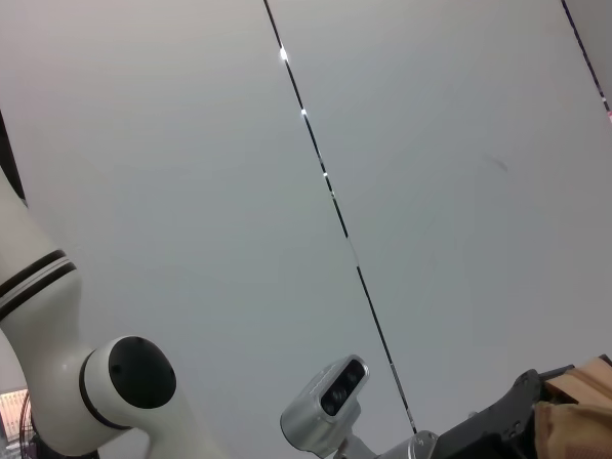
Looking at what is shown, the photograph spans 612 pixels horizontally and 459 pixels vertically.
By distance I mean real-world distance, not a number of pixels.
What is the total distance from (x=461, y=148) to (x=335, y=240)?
0.743 ft

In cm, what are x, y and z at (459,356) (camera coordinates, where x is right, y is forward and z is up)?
(21.1, 85.1, -17.4)

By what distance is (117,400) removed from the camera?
45.9 centimetres

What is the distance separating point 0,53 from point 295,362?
0.59m

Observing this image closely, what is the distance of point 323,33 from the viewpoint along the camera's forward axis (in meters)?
0.92

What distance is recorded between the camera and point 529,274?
86.1cm

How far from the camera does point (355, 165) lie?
2.928 feet

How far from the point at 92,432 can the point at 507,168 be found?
65.4cm

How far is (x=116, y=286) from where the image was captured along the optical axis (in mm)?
843

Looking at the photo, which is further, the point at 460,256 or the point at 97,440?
the point at 460,256

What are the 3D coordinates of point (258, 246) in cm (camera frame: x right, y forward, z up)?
(-6.6, 86.4, -2.4)

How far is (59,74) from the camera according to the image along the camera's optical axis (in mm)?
872

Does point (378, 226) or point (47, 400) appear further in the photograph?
point (378, 226)

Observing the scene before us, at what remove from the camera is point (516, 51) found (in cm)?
91.4

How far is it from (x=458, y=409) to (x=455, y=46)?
0.52 meters

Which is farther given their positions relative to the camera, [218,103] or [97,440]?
[218,103]

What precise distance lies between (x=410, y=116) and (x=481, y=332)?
0.32 metres

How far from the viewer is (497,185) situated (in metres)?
0.88

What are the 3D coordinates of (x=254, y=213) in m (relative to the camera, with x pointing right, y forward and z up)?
(-0.072, 0.869, 0.022)

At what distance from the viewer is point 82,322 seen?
834mm

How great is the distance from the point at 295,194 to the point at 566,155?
0.39 m
